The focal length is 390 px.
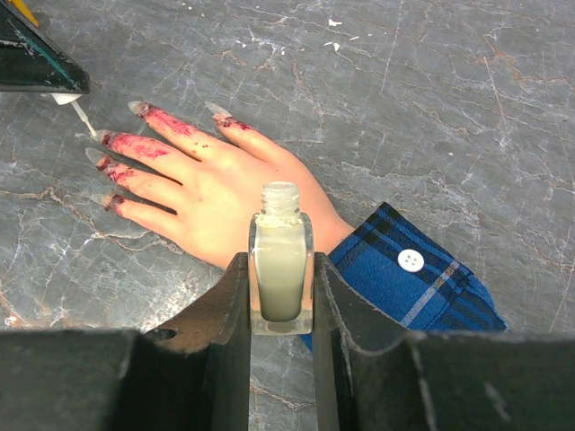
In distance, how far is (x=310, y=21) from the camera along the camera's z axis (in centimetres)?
31.3

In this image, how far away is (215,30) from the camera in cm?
30.8

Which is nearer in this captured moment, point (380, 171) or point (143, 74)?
point (380, 171)

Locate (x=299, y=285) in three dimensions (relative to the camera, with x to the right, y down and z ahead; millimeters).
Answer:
(4, 25, 140)

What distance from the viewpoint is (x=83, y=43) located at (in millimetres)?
302

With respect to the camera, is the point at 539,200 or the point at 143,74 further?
the point at 143,74

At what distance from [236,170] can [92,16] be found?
8.21 inches

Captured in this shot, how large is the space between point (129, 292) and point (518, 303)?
0.23 metres

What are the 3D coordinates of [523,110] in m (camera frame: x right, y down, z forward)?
(0.174, -0.077, 0.284)

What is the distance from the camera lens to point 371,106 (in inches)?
11.15

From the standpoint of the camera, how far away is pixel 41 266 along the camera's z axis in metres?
0.23

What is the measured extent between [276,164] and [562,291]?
191 millimetres

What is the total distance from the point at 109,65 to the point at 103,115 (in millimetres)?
45

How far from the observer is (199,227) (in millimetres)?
213

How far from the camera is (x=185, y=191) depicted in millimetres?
224

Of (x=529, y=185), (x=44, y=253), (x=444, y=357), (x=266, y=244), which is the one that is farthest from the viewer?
(x=529, y=185)

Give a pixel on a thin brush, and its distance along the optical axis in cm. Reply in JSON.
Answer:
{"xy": [84, 118], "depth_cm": 27.5}

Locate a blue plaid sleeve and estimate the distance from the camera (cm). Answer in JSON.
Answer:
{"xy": [412, 279], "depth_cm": 18.3}

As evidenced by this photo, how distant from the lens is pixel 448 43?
0.31m

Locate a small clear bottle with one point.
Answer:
(279, 233)
